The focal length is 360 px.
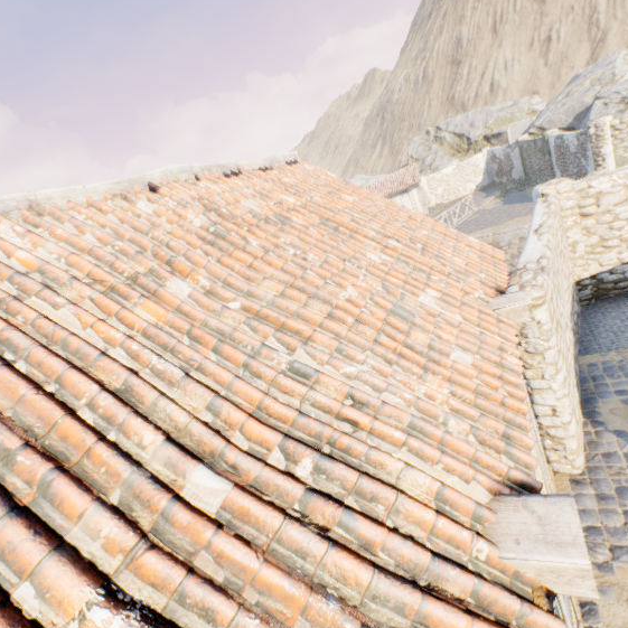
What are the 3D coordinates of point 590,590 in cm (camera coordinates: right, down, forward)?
(131, 130, 159)

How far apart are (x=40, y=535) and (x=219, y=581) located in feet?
2.16

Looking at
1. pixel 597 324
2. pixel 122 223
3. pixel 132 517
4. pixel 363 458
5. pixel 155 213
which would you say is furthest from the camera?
pixel 597 324

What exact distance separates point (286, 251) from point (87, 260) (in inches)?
69.8

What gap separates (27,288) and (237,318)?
1.26m

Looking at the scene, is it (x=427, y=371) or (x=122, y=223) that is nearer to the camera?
(x=427, y=371)

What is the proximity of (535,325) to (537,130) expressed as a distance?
29.8 meters

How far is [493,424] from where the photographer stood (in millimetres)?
2480

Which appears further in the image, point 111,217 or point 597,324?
point 597,324

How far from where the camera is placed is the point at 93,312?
231cm

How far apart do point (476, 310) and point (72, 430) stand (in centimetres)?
372

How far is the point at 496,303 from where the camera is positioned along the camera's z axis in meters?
4.20

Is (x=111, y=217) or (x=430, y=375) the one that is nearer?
(x=430, y=375)

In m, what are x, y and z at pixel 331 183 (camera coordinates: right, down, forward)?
(0.33, -2.28, 6.36)

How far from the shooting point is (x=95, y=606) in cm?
117

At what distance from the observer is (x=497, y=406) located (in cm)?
263

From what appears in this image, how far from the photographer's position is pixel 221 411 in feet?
6.43

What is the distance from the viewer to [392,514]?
179 cm

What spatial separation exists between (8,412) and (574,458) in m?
6.45

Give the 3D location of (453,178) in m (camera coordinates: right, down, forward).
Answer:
(13.32, -12.79, 33.88)

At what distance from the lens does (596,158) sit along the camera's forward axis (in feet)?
53.3

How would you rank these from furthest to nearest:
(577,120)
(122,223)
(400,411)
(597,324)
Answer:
(577,120) → (597,324) → (122,223) → (400,411)

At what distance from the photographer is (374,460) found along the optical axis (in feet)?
6.55
